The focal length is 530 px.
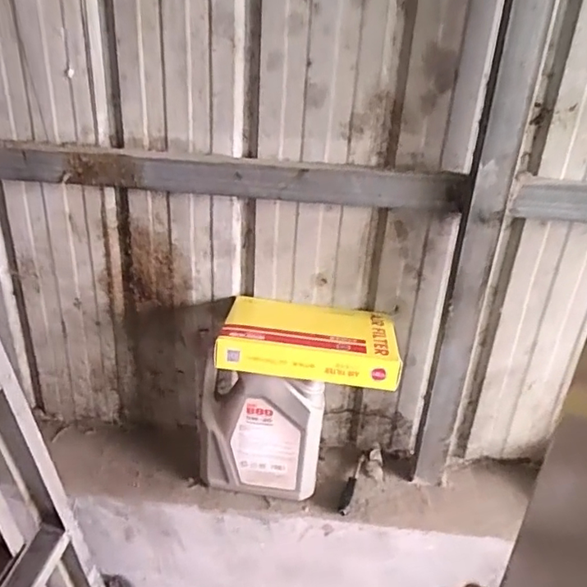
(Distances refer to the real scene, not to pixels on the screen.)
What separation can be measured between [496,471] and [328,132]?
0.734 metres

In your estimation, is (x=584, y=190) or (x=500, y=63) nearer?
(x=500, y=63)

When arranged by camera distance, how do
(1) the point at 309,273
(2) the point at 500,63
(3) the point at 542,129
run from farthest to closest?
(1) the point at 309,273 → (3) the point at 542,129 → (2) the point at 500,63

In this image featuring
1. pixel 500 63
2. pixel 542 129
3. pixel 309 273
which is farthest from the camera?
pixel 309 273

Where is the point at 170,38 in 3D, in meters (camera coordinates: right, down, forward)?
(-0.187, -0.387, 0.804)

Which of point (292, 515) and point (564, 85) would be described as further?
point (292, 515)

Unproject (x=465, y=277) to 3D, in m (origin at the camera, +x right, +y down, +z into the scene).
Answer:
(0.274, -0.025, 0.851)

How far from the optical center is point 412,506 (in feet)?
3.242

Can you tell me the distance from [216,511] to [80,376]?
395mm

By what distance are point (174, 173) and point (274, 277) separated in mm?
251

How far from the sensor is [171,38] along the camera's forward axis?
2.638 feet

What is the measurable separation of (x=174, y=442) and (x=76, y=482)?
0.227 meters

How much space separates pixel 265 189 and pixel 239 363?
27.8 cm

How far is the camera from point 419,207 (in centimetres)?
83.9

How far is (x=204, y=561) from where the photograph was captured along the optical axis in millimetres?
1024

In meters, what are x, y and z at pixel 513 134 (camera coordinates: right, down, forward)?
(0.296, -0.214, 0.719)

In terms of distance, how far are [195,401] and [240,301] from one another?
0.844ft

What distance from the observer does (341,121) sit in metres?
0.829

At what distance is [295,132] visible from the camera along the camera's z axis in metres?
0.841

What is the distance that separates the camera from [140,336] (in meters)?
1.036

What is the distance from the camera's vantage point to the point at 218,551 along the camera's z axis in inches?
39.70

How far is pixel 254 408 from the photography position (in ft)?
3.002

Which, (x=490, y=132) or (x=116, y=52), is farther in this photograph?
(x=116, y=52)
